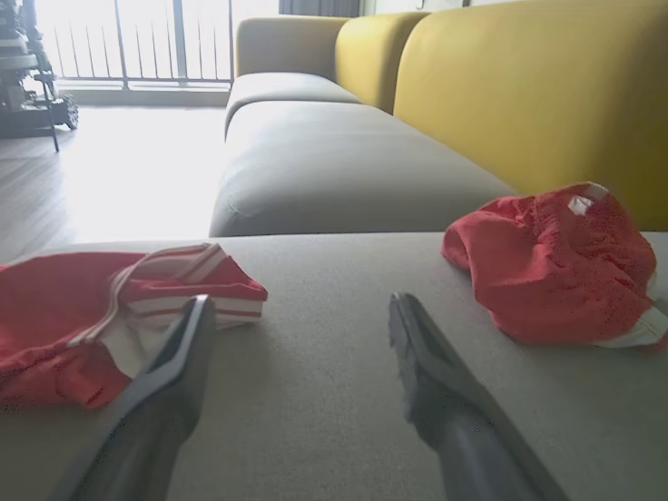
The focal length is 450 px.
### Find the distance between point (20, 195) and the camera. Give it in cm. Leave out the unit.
163

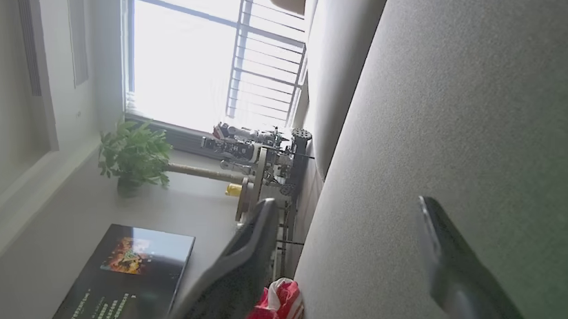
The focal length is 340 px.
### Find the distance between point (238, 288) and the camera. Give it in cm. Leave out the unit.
8

